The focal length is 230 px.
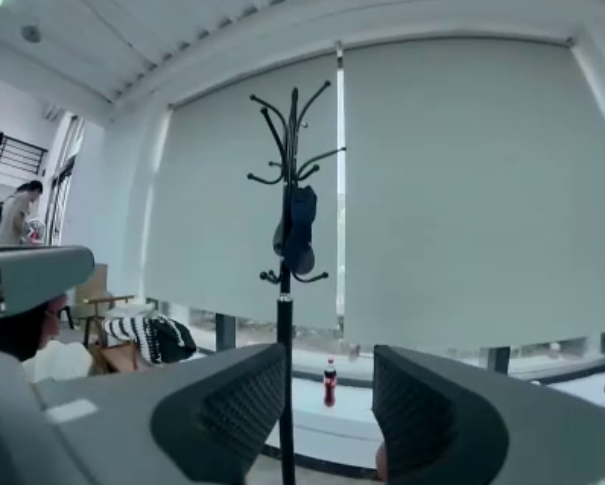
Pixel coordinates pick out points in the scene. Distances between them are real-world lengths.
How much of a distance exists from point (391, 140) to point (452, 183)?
1.311 feet

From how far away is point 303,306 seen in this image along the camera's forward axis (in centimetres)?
124.4

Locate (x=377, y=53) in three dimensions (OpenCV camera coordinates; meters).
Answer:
(0.466, -1.248, 1.183)

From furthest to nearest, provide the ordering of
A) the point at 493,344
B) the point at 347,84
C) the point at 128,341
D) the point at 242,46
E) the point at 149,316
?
the point at 242,46 → the point at 347,84 → the point at 149,316 → the point at 128,341 → the point at 493,344

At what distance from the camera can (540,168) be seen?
76.9 centimetres

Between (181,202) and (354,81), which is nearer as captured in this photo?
(354,81)

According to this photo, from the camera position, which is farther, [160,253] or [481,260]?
[160,253]

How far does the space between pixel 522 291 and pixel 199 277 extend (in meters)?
1.930

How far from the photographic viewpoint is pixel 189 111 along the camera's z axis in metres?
1.896

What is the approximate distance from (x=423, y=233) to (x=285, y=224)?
704mm

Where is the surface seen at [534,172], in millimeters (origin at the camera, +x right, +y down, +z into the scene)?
(1164, -349, 785)

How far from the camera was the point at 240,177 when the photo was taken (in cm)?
151.0

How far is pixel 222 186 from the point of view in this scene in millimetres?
1570

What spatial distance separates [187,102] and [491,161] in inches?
99.57

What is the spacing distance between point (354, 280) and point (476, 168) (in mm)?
857

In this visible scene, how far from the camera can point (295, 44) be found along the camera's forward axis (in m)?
1.335

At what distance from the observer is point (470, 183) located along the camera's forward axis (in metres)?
0.931

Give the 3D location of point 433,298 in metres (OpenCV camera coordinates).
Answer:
(0.619, 0.276, 0.967)

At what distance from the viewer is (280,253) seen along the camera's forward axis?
73.9cm

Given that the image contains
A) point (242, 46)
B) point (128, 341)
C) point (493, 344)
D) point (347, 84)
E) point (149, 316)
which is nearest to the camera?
point (493, 344)

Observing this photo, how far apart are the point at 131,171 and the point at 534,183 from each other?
9.645ft

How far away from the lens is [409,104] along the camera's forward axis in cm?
108.2
